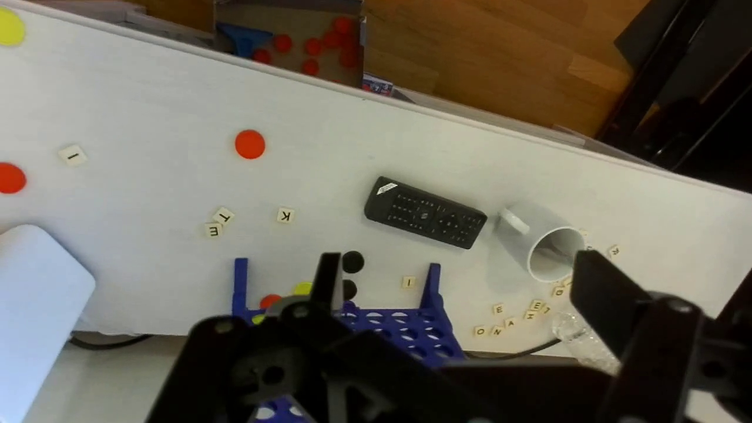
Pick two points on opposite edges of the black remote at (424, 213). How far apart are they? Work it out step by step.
Actual span ≈ 5.5 cm
Endpoints: (418, 233), (432, 193)
Span in the image = √((432 - 418)² + (233 - 193)²) = 42 px
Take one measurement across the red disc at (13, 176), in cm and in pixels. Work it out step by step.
Actual span ≈ 3.1 cm
Endpoints: (13, 164), (13, 193)
Span in the image = 193 - 164 = 29 px
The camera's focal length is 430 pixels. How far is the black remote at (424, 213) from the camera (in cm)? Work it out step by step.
Depth = focal length × actual span / span in the image = 430 × 5.5 / 42 = 56.3 cm
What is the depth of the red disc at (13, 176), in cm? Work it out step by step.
Depth = focal length × actual span / span in the image = 430 × 3.1 / 29 = 46.0 cm
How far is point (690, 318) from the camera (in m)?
0.11
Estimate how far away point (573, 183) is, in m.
0.61
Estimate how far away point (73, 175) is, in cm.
45.6
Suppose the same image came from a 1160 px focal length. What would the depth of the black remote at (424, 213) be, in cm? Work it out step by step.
Depth = focal length × actual span / span in the image = 1160 × 5.5 / 42 = 151.9 cm
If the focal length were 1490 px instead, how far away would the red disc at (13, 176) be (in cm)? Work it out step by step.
Depth = focal length × actual span / span in the image = 1490 × 3.1 / 29 = 159.3 cm
